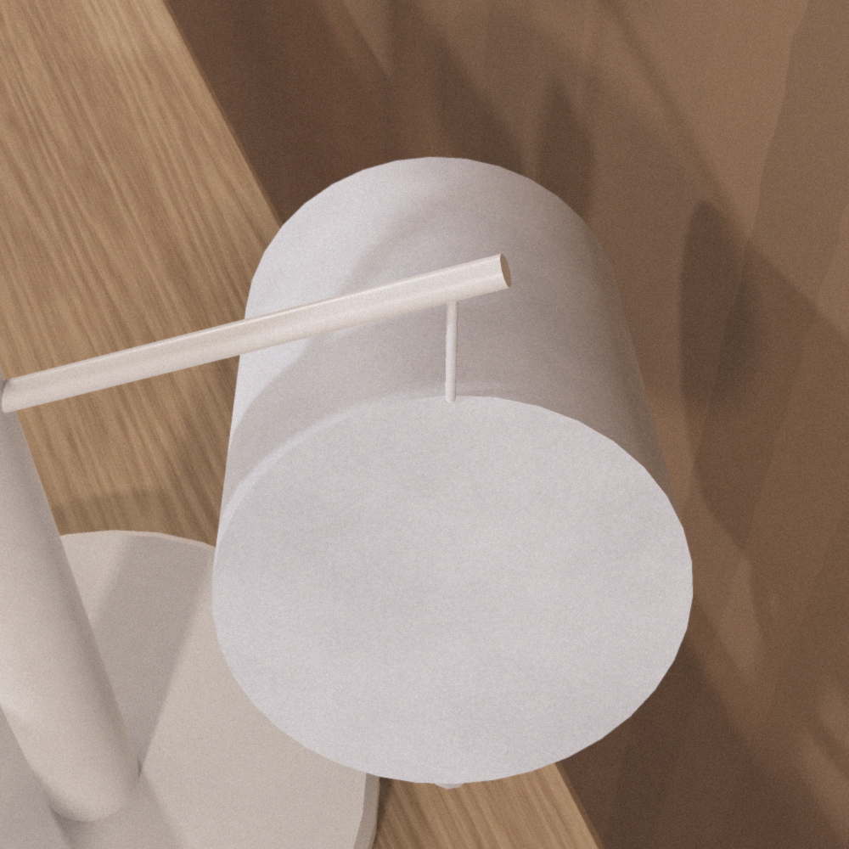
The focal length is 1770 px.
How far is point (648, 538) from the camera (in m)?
0.31
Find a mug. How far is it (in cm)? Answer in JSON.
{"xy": [435, 514], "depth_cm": 31.0}
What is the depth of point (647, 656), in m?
0.33
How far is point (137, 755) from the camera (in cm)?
43.4
